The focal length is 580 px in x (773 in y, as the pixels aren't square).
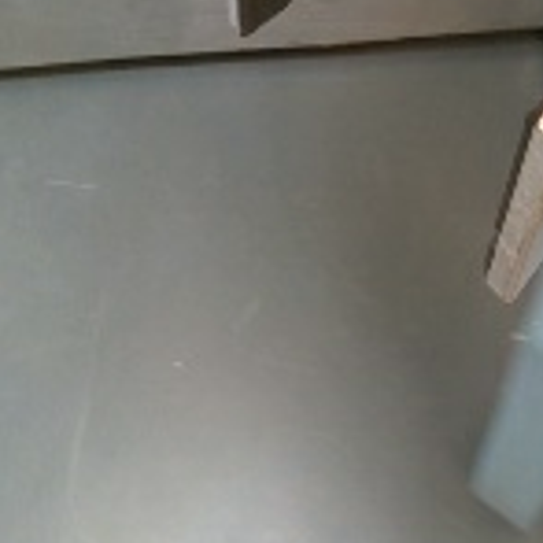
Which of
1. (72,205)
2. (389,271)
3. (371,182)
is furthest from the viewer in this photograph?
(72,205)

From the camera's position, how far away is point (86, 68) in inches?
14.78

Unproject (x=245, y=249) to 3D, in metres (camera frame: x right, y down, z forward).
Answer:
(-0.012, -0.009, 0.300)

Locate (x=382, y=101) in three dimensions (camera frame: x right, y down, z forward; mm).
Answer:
(65, -75, 331)

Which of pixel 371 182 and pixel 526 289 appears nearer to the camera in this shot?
pixel 526 289

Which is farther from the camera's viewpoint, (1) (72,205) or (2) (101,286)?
(1) (72,205)

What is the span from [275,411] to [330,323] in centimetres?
4.1

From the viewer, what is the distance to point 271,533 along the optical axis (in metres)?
0.240

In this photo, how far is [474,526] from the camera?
228 mm

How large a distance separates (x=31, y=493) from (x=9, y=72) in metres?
0.214

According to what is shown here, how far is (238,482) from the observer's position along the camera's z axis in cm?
25.1

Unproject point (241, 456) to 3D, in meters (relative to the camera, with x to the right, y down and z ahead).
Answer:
(-0.012, 0.060, 0.255)

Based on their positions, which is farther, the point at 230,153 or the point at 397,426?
the point at 230,153

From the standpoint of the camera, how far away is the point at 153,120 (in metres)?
0.348

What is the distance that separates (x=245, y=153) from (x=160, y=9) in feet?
0.299

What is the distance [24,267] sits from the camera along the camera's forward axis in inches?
12.39

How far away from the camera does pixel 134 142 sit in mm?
343

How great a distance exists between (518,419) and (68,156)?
0.886ft

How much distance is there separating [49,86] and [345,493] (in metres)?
0.264

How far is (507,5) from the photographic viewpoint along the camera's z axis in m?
0.328

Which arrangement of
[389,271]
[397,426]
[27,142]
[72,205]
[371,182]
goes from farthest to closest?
[27,142], [72,205], [371,182], [389,271], [397,426]

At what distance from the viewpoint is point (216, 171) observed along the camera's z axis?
1.068 ft

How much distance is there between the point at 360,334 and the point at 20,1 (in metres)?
0.260
